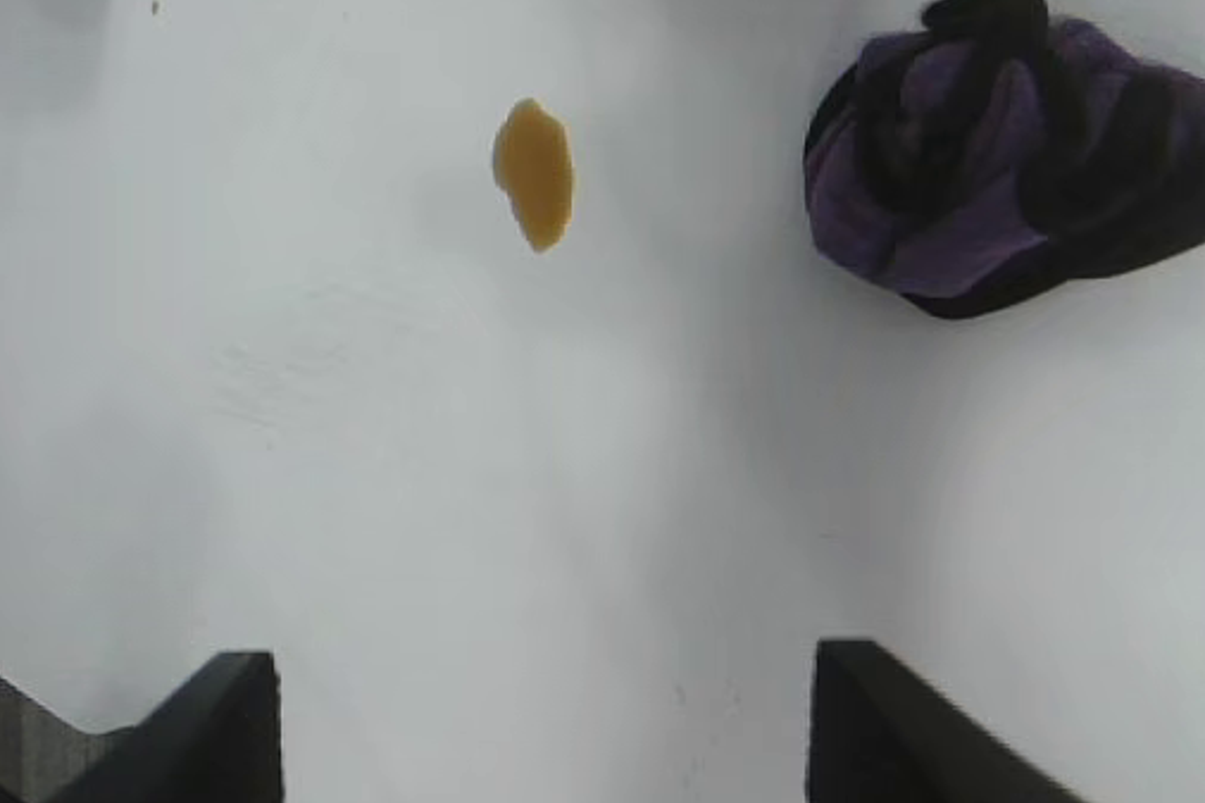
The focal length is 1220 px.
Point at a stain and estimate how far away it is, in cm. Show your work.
Position in the image: (532, 163)
Edge pixels: (533, 101), (533, 249)
Apparent size = 249 − 101 = 148 px
True size ≈ 4.5 cm
Depth = focal length × true size / apparent size = 1220 × 4.5 / 148 = 37.1 cm
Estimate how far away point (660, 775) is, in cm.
36.4
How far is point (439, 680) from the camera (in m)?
0.41
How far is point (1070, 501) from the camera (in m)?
0.29
